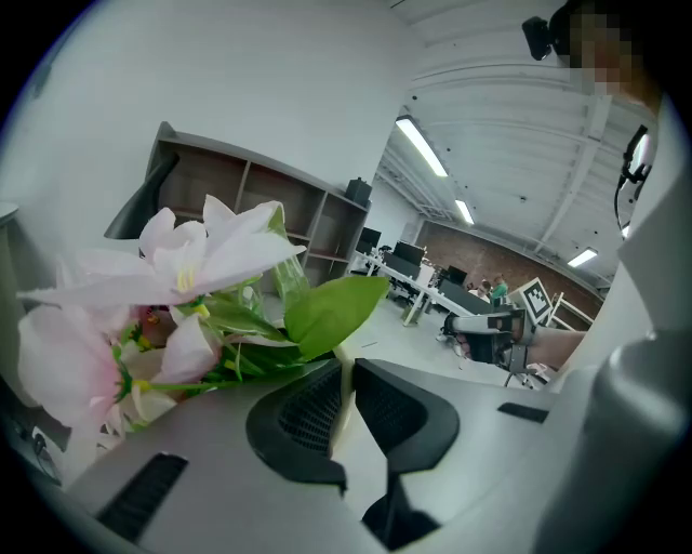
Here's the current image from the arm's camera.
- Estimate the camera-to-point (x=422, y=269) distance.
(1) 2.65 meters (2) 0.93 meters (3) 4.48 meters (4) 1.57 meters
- 1
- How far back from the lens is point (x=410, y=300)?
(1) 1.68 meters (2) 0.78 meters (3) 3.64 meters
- 3
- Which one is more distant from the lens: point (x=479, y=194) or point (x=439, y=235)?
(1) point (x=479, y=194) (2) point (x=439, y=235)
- 2
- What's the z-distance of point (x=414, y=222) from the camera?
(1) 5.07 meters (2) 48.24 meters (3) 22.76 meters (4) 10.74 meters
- 1
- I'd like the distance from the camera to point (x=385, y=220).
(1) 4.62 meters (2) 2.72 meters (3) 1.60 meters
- 1
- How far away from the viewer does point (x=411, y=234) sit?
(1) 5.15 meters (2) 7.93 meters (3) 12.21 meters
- 1
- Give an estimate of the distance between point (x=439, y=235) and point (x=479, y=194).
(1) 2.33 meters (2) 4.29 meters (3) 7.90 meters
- 1
